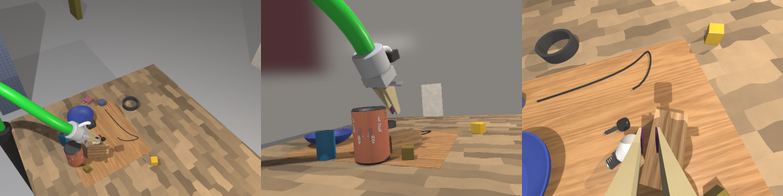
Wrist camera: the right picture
Compute the x-y correction (tool frame, no approach) needed to point the gripper at the roll of tape at <552, 39>.
1: left by 25 centimeters; down by 14 centimeters
2: left by 25 centimeters; up by 14 centimeters
3: right by 25 centimeters; up by 14 centimeters
4: right by 25 centimeters; down by 14 centimeters
2
From where this photo was taken, how far away is the roll of tape at <552, 39>?
1: 32 centimeters
2: 54 centimeters
3: 11 centimeters
4: 19 centimeters
1
In this image, how far are the gripper's fingertips from the key at <620, 126>?
1: 6 centimeters
2: 11 centimeters
3: 4 centimeters
2
